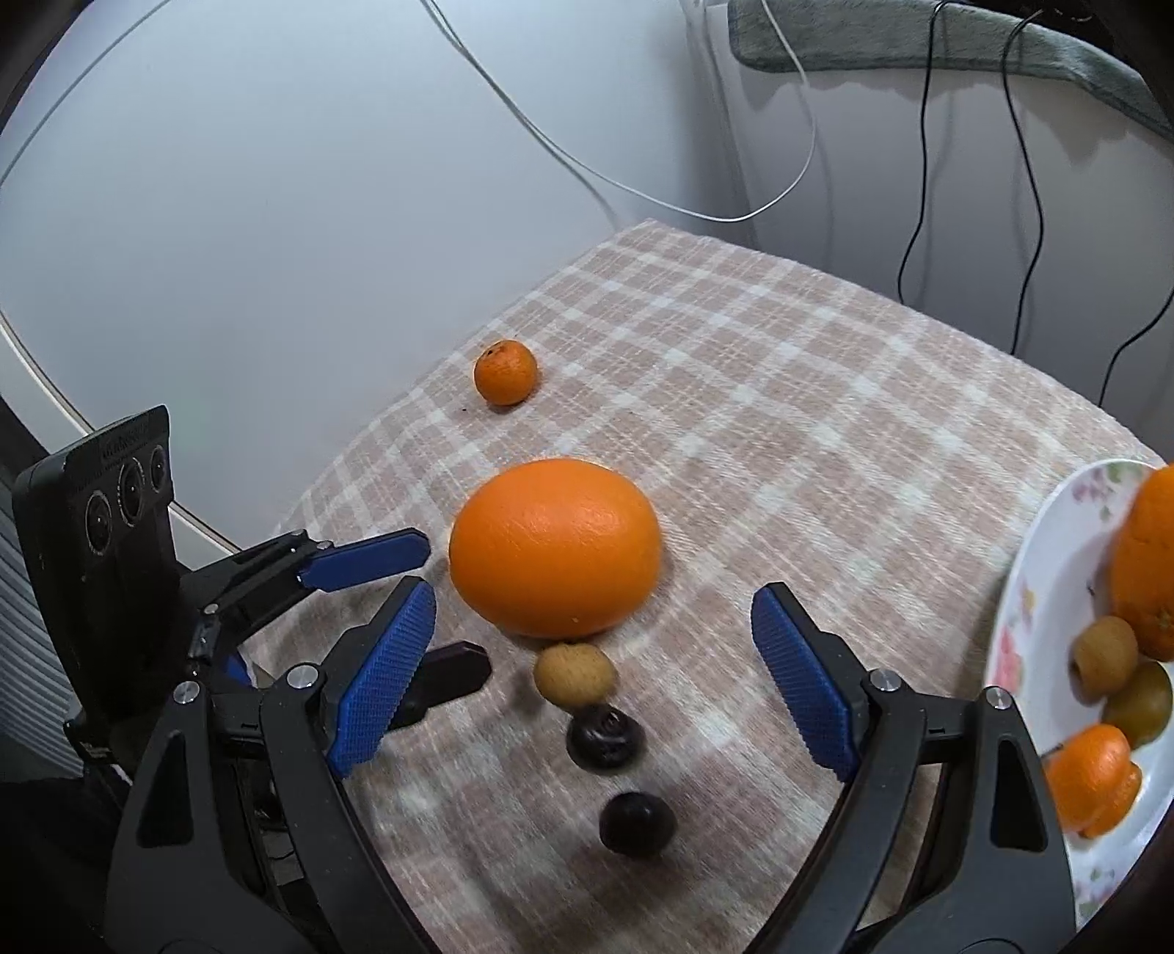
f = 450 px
If the camera's view of one object were obstructed by the other after lining them up, which would be getting obstructed, the small tan fruit at (574, 674) or the small mandarin at (505, 372)?
Answer:
The small mandarin
If the small mandarin at (505, 372) and the large orange at (555, 547) swapped places, would the small mandarin at (505, 372) end up farther from the camera than it is now?
Answer:
No
